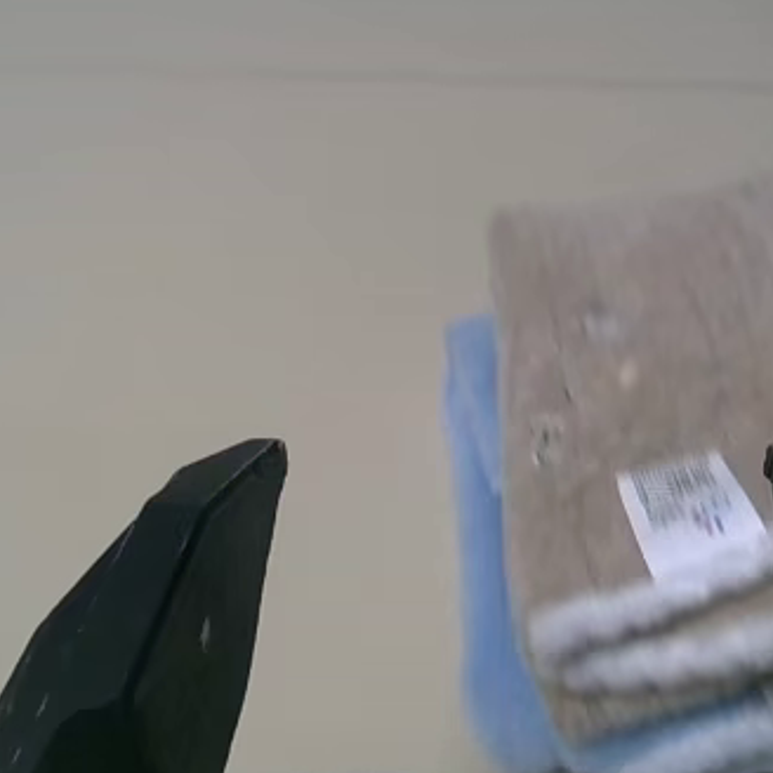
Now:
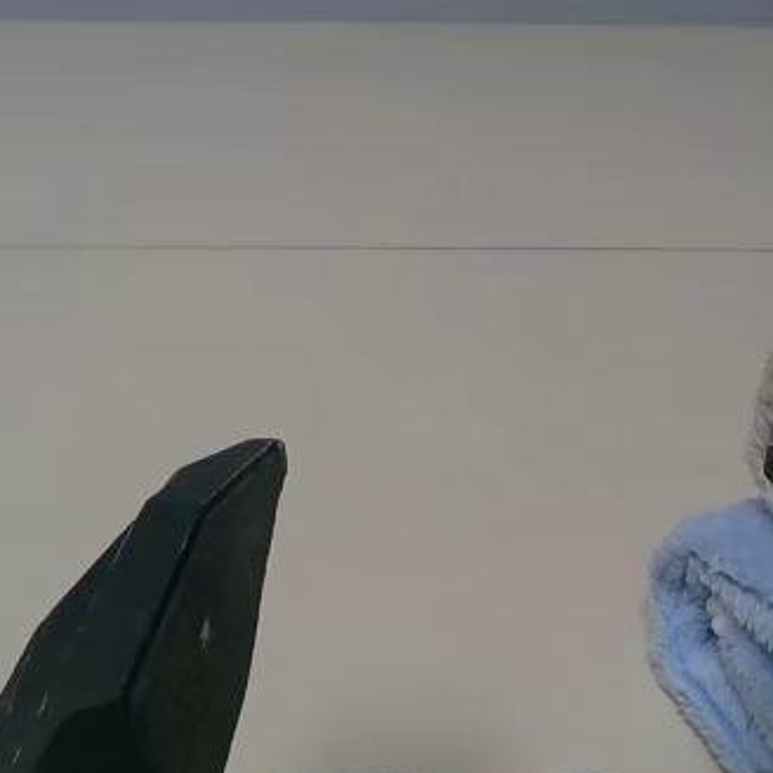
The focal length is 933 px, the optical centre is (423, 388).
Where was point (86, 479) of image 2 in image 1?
[232, 283]
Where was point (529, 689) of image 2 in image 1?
[448, 439]
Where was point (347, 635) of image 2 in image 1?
[358, 396]
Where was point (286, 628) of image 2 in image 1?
[326, 387]
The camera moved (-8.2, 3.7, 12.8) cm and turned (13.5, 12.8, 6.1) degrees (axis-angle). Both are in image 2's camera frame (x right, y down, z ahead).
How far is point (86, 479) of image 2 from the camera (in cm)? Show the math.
In image 1: (232, 283)
Lens distortion: small
Without the rotation = (232, 283) rotated by (-13.5, -12.8, -6.1) degrees = (0, 539)
Disparity in x = 0 - 86 = -86 px
Pixels from centre = 0 - 423 = -423 px
Depth = (focal length × move right - pixels from centre × move ahead) / disparity = (933 × (-8.2) - (-423) × 12.8) / (-86) = (-7650.6 - (-5414.4)) / (-86) = -2236.2 / (-86) = 26.0 cm
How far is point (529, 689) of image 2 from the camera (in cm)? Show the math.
In image 1: (448, 439)
Lens distortion: small
Without the rotation = (448, 439) rotated by (-13.5, -12.8, -6.1) degrees = (251, 679)
Disparity in x = 251 - 529 = -278 px
Pixels from centre = 251 - 423 = -172 px
Depth = (focal length × move right - pixels from centre × move ahead) / disparity = (933 × (-8.2) - (-172) × 12.8) / (-278) = (-7650.6 - (-2201.6)) / (-278) = -5449 / (-278) = 19.6 cm
